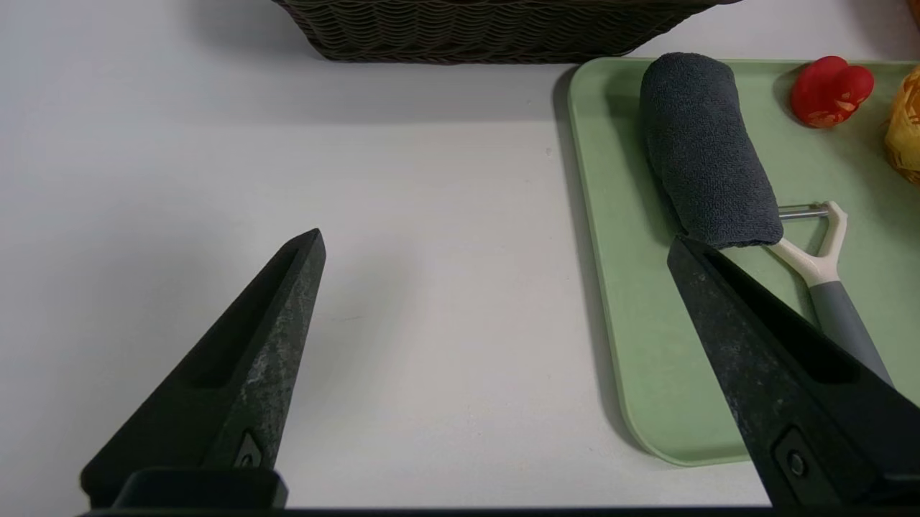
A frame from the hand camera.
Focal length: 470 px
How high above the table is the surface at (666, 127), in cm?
~3.4 cm
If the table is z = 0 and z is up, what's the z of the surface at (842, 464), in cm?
~20.1 cm
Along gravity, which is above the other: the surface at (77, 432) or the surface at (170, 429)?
the surface at (170, 429)
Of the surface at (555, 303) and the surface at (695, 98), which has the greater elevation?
the surface at (695, 98)
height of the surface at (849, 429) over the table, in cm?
~20.3 cm
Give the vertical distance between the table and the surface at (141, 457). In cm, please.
~19.6 cm
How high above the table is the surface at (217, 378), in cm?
~18.6 cm
